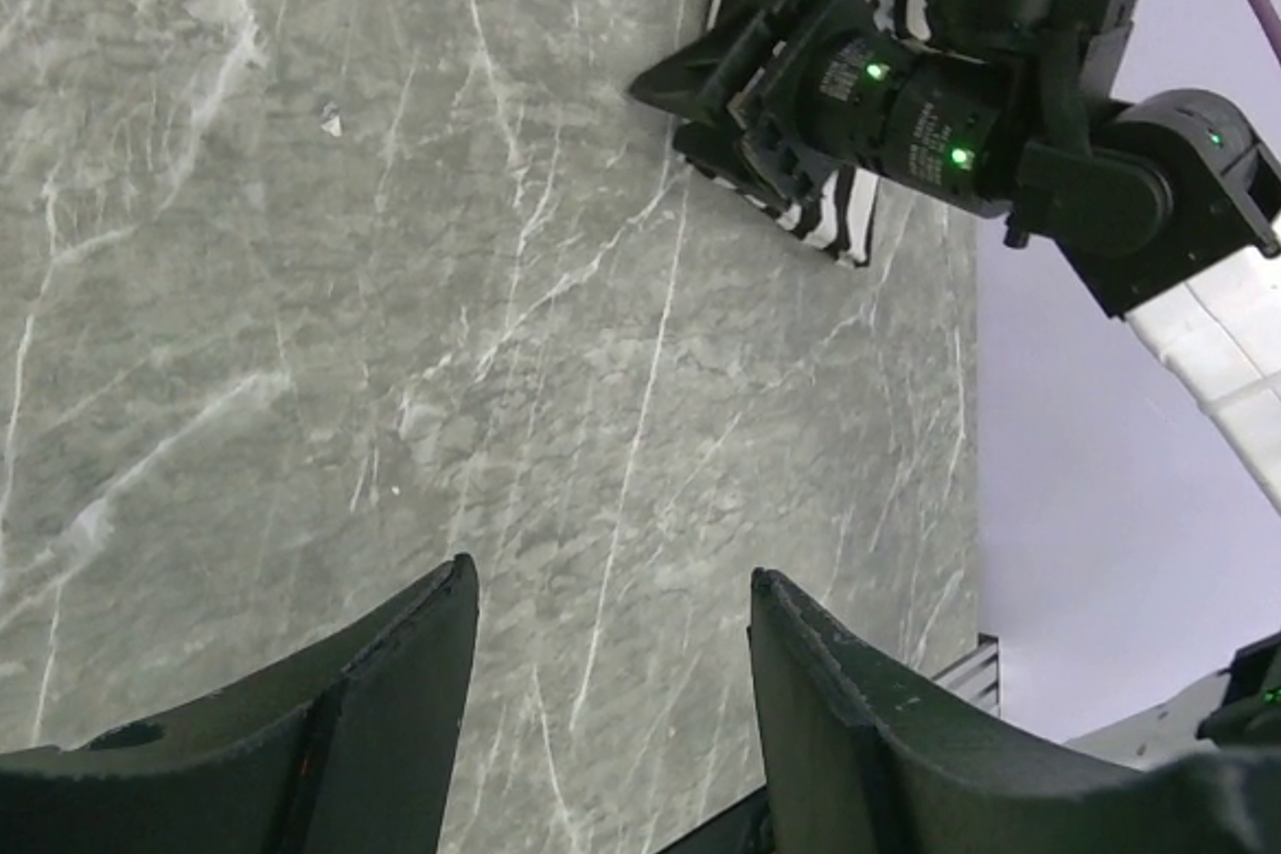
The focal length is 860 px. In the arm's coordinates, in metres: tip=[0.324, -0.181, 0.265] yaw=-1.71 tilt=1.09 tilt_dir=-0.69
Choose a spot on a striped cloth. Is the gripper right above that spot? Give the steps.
Striped cloth: pixel (831, 224)
Spot straight below the gripper: (171, 509)
Error right in the image ≈ 0.352 m
Error up in the image ≈ 0.167 m
Image right, in the arm's axes = (cos(yaw), sin(yaw)) = (cos(-1.71), sin(-1.71)) = (-0.139, -0.990)
Image up, in the arm's axes = (-sin(yaw), cos(yaw)) = (0.990, -0.139)
Move = error right × image right + error up × image up = 0.352 × (-0.139, -0.990) + 0.167 × (0.990, -0.139) = (0.116, -0.372) m
Target = tip + move = (0.324, -0.181) + (0.116, -0.372) = (0.440, -0.553) m
Distance to move = √(0.116² + (-0.372)²) = 0.390 m
Lined up (within 0.02 m)? 0.390 ≥ 0.02, so no
